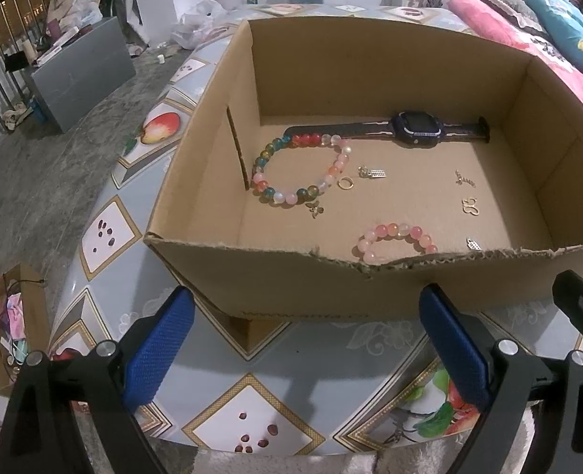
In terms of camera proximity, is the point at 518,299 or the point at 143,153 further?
the point at 143,153

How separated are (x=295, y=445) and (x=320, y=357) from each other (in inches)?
2.54

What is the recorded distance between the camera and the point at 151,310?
0.198 m

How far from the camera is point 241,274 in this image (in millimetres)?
112

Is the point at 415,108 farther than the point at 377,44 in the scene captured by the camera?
Yes

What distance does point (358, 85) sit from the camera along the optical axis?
25.1 cm

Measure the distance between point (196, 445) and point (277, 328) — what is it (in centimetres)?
10.5

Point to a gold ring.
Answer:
(345, 183)

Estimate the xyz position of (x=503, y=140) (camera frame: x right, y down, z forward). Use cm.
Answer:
(25.0, -10.9, 26.2)

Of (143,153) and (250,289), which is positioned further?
(143,153)

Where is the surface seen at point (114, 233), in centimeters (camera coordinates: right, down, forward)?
(-16.4, 0.0, 23.3)

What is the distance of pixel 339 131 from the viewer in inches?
10.68

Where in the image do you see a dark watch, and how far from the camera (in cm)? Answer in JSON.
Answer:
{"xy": [416, 128], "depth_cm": 25.5}

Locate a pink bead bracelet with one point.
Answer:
[393,240]

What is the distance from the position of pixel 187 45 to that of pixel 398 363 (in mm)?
1894

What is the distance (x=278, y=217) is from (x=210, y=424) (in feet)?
0.541

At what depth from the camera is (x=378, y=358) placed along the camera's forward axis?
17.5 centimetres

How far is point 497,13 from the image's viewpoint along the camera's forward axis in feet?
1.545

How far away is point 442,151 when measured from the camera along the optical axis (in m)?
0.256

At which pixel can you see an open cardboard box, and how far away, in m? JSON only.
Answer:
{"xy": [287, 258], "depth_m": 0.093}

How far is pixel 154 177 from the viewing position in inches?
10.37

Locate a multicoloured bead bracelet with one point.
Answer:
(291, 166)
